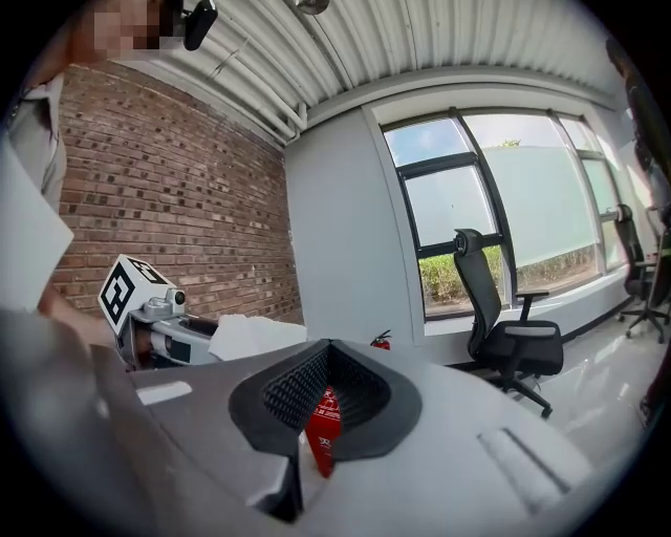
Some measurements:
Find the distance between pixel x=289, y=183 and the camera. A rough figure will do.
1.7 m.
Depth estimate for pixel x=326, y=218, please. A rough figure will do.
1.5 m.
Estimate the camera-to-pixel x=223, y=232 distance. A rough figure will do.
1.0 m.
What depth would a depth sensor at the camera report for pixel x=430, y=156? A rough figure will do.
1.3 m.
